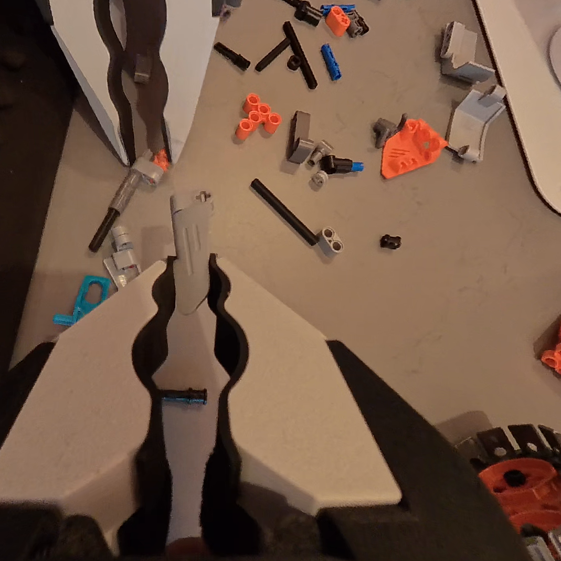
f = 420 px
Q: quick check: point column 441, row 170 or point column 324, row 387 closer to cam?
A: point column 324, row 387
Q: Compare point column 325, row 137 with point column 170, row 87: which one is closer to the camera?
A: point column 170, row 87
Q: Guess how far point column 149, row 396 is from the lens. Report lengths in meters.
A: 0.076
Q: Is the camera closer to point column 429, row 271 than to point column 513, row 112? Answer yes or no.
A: Yes.
